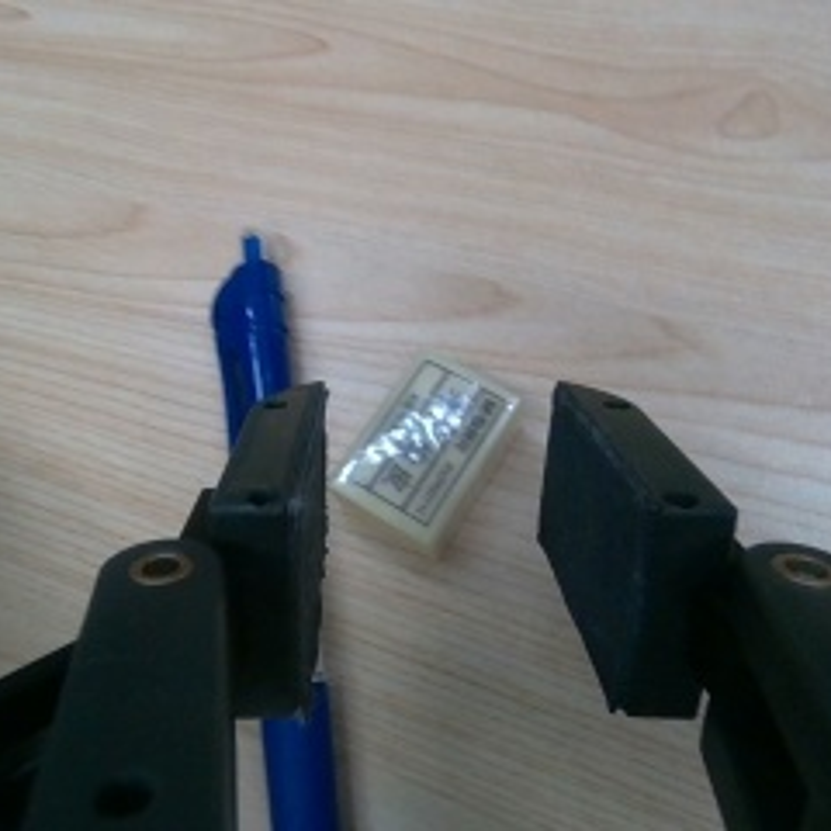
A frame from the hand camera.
(1) What is the length of the small labelled eraser located at [417, 469] at its widest or tallest, whichever is longer in centimetres? No need to be exact.
Solution: Approx. 3 centimeters
(2) Measure the width of the small labelled eraser located at [417, 469] from the image. I need it in centimetres. No need to be exact.
Solution: Approx. 2 centimeters
(3) How far back from the lens is the small labelled eraser located at [417, 469] in centimetres? No need to be exact.
Solution: Approx. 13 centimeters
(4) Find the real distance, not the image one, between the small labelled eraser located at [417, 469] and the blue pen located at [247, 313]. I need it in centimetres. No need to be exact.
Solution: Approx. 5 centimeters
(5) Work out how far the blue pen located at [247, 313] is from the camera's viewpoint. I need it in centimetres. No need to be exact.
Solution: Approx. 15 centimeters
